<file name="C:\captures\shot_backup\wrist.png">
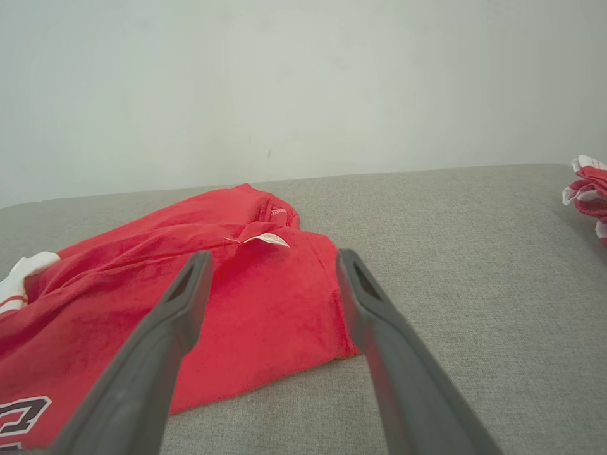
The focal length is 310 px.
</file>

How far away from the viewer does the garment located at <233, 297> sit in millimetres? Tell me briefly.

Roughly 231 millimetres.

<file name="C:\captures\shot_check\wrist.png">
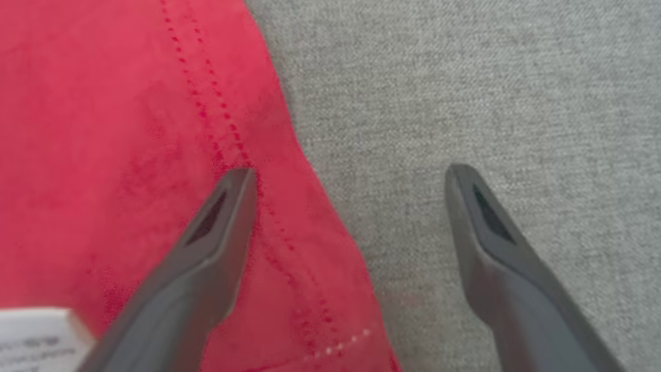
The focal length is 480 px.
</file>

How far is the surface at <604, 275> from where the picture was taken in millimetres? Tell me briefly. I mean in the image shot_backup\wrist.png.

240 millimetres from the camera.

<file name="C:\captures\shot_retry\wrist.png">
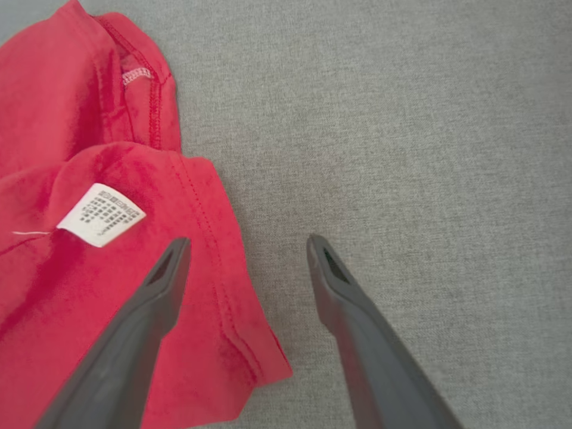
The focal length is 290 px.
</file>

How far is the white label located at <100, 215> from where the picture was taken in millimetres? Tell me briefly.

About 117 millimetres.

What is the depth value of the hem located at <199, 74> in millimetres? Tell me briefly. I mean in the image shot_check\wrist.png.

Roughly 115 millimetres.

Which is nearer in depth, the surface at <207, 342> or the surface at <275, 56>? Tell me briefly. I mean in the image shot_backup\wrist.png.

The surface at <207, 342> is closest.

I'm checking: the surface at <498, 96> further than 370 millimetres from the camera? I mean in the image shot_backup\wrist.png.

Yes.

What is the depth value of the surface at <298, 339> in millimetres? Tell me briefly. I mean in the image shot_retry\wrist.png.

I'd say 138 millimetres.

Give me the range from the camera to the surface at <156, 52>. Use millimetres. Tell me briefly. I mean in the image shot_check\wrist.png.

The camera is 117 millimetres from the surface at <156, 52>.

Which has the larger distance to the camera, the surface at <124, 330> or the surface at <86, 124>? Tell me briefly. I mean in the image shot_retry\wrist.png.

The surface at <86, 124> is more distant.

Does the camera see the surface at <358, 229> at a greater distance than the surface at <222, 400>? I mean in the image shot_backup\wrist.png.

Yes.

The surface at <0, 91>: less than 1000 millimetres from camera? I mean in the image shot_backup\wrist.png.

Yes.

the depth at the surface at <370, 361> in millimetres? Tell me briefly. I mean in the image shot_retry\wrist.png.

It's about 64 millimetres away.

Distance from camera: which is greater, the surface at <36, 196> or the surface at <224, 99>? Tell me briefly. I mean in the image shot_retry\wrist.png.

The surface at <224, 99>, it's more distant.

